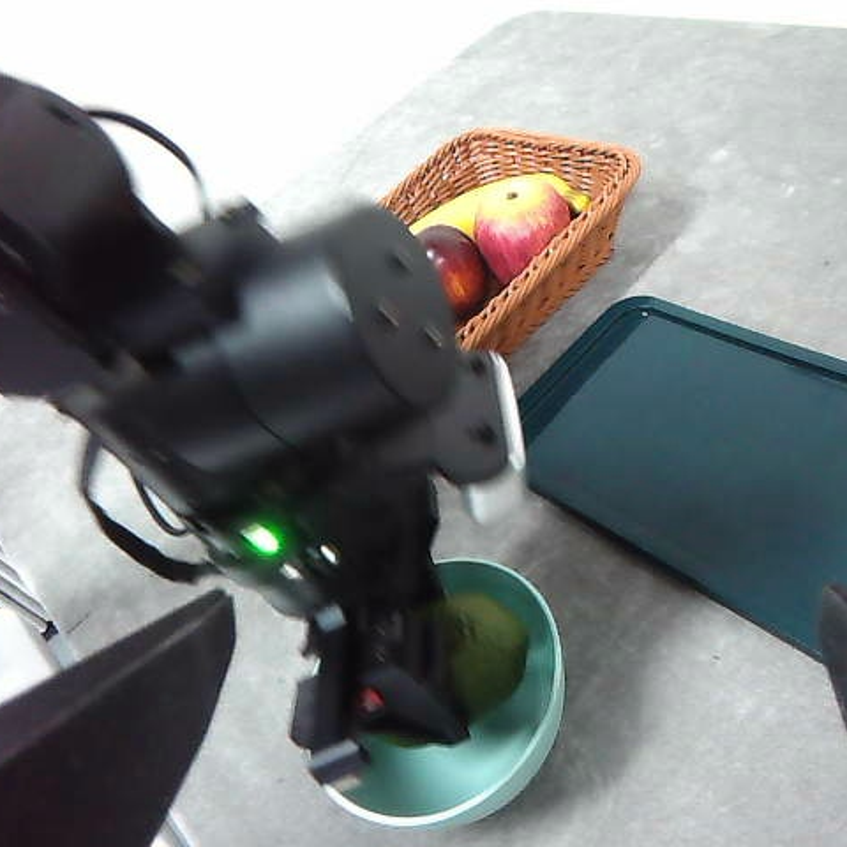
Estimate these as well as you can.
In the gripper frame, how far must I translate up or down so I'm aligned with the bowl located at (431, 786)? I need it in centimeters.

Down 21.1 cm

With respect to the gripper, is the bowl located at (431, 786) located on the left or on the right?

Left

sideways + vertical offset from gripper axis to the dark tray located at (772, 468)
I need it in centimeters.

Right 13.2 cm, then down 10.7 cm

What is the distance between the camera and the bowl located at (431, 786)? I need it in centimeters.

35.9 cm

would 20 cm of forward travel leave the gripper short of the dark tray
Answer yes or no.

Yes

